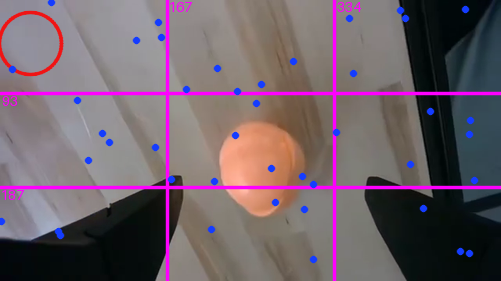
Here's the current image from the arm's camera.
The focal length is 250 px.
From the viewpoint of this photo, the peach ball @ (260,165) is 0.147 m away.
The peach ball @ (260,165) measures 0.059 m across.
